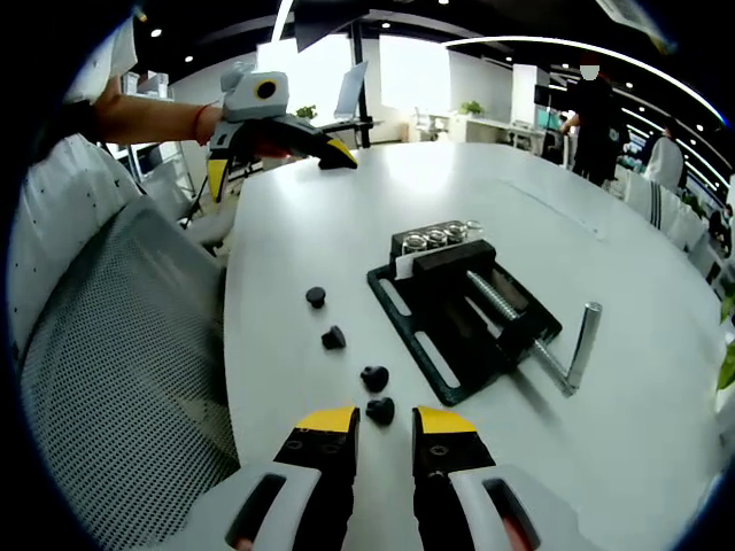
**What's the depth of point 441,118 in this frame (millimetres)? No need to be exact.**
The depth is 3517 mm.

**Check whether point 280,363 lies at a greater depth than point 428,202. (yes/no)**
no

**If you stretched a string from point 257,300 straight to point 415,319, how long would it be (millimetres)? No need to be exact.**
The distance is about 162 mm.

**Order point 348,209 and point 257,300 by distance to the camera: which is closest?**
Point 257,300.

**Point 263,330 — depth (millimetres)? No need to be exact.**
It's about 206 mm away.

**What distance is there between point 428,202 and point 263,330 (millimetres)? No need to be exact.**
316 mm or so.

